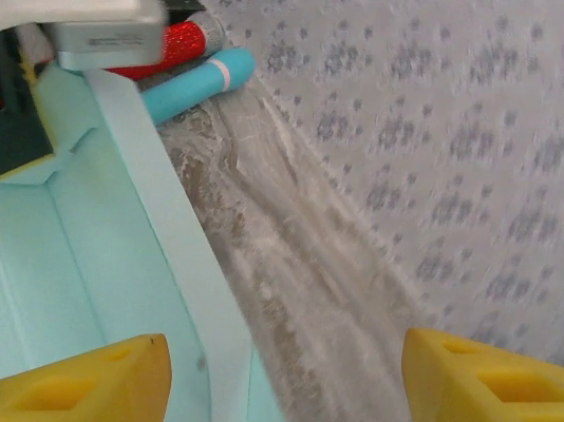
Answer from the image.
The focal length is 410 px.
The spot at (162, 397) is it farther from camera than the narrow raised side strip located at (154, 216)?
Answer: No.
The spot at (559, 211) is it farther from camera than the spot at (251, 323)?
Answer: Yes.
The spot at (313, 372) is it farther from camera than the spot at (289, 144)?
Answer: No.
